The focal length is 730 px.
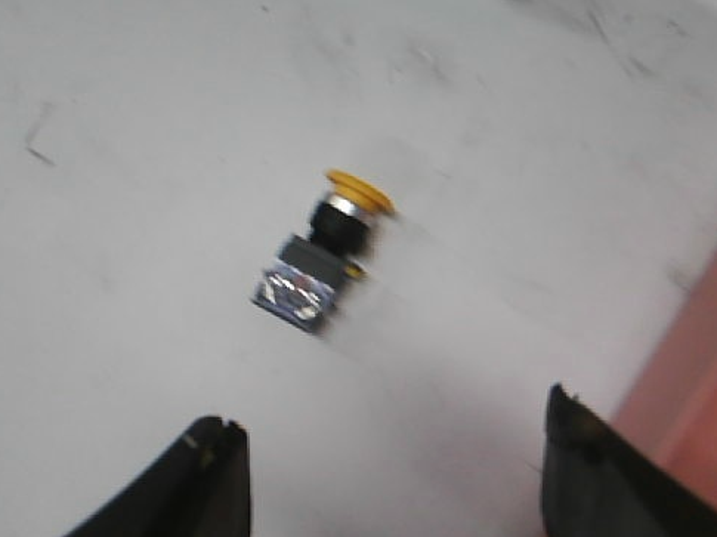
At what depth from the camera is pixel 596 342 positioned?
1.177 feet

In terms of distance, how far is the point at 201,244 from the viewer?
0.371 m

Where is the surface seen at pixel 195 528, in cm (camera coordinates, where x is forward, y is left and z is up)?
(9.1, 2.0, -3.2)

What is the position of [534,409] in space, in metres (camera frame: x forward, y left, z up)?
(0.357, -0.087, -0.069)

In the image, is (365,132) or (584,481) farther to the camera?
(365,132)

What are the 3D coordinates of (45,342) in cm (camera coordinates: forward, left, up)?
(36.7, 15.5, -3.6)

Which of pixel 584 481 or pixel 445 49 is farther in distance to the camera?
pixel 445 49

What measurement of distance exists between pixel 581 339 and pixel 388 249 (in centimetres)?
10.6

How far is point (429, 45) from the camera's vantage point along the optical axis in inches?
14.95

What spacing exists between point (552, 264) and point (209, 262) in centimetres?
17.3

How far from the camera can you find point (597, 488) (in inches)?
3.48

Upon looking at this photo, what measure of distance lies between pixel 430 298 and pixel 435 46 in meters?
0.132

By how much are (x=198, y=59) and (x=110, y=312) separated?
0.452ft

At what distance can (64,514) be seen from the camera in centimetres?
35.7

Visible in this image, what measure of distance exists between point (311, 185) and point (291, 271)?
0.055 meters

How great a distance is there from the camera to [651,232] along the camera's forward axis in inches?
14.31

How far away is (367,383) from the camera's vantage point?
36.1 centimetres

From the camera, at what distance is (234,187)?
37.4 centimetres

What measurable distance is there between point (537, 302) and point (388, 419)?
0.310 ft

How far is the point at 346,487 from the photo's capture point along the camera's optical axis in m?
0.355

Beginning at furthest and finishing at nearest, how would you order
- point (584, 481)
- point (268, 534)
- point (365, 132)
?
point (365, 132)
point (268, 534)
point (584, 481)

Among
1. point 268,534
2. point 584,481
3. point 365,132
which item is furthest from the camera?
point 365,132
